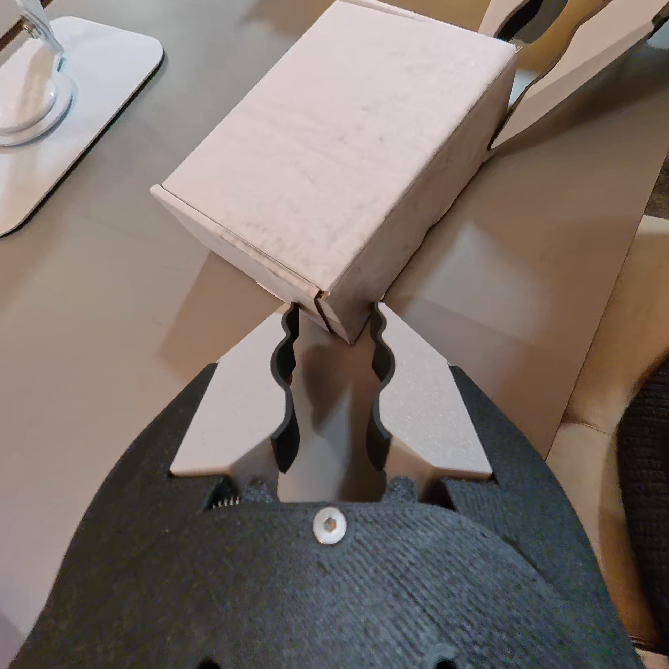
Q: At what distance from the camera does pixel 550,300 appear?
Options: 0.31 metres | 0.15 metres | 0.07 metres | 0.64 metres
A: 0.15 metres
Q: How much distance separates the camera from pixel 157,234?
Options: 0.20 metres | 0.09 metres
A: 0.20 metres
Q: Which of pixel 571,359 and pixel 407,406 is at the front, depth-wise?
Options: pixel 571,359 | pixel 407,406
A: pixel 407,406
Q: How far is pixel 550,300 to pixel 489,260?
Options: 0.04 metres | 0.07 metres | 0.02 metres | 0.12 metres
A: 0.04 metres
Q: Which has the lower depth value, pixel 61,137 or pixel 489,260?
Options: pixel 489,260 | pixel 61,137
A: pixel 489,260
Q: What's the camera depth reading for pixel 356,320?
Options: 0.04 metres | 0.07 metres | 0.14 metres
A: 0.14 metres
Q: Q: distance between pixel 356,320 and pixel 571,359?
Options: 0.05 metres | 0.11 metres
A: 0.11 metres
